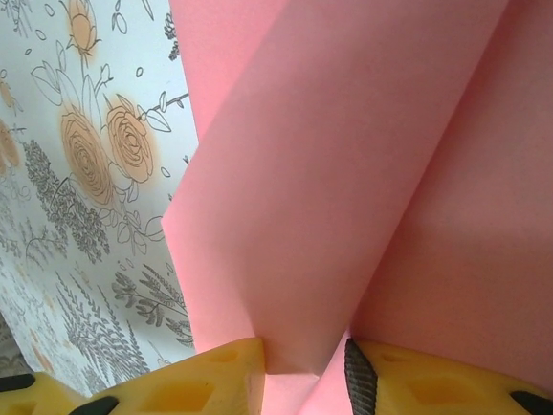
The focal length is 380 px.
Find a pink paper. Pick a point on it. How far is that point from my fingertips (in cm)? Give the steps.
Where the fingertips would meet: at (313, 352), depth ≈ 9.3 cm
Pink paper: at (302, 176), depth ≈ 7.1 cm
Ahead = object depth − fingertip depth = 7.1 − 9.3 = -2.2 cm
Right of the fingertips ≈ -0.2 cm
Down from the fingertips ≈ -4.2 cm
Distance = √(ahead² + right² + down²) = √((-2.2)² + (-0.2)² + (-4.2)²) = 4.7 cm
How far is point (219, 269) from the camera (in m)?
0.091
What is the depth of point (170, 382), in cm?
6.8
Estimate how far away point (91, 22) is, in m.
0.113
